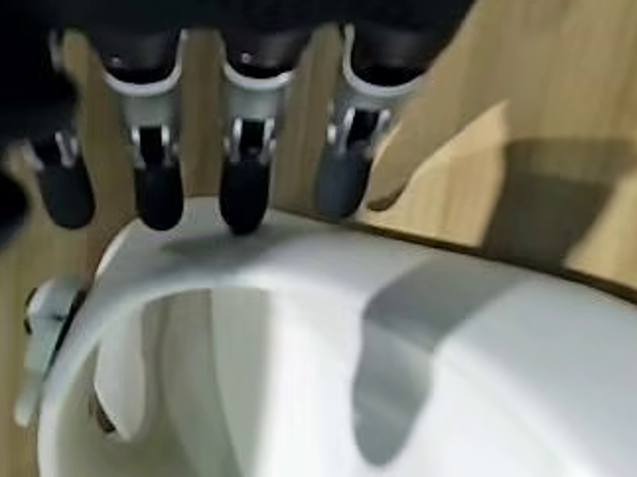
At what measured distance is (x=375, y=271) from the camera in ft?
0.380

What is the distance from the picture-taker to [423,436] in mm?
131

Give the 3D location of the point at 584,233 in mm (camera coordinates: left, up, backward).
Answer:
(-45, 0, -119)

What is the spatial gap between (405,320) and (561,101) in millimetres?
47

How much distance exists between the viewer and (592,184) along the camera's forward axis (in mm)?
117

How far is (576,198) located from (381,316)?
4.0 centimetres

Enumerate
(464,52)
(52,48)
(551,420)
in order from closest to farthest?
1. (52,48)
2. (551,420)
3. (464,52)

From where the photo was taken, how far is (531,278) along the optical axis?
4.54 inches

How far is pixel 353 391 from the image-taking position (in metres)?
0.139

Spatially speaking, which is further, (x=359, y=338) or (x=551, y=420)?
(x=359, y=338)

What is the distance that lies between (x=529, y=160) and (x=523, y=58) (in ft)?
0.058

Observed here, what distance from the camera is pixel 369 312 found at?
0.366ft

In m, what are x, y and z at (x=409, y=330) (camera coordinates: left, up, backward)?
(-0.015, -0.015, -0.106)

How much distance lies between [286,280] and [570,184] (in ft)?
0.170

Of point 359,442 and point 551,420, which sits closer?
point 551,420

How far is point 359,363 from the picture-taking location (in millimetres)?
137

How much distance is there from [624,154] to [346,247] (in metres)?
0.047

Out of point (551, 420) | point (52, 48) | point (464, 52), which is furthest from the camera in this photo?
point (464, 52)

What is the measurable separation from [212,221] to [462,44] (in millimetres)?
62

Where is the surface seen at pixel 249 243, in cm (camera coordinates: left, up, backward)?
(1.5, -0.1, -13.2)

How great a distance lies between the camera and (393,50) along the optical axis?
90 mm

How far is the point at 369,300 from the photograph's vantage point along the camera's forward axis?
0.368 ft
